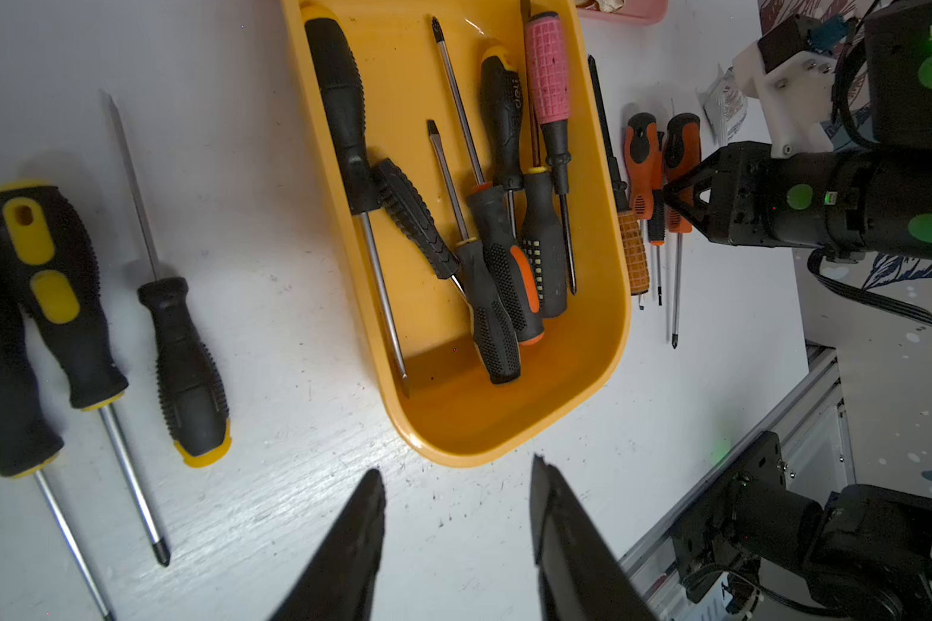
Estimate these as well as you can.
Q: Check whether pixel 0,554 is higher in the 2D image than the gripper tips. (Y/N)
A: N.
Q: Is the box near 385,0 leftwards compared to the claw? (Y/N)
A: Y
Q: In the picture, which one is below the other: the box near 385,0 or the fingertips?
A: In the picture, the fingertips are below the box near 385,0.
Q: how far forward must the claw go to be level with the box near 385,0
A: 8.0 inches more.
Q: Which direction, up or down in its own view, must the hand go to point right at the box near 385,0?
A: Up, in the camera frame.
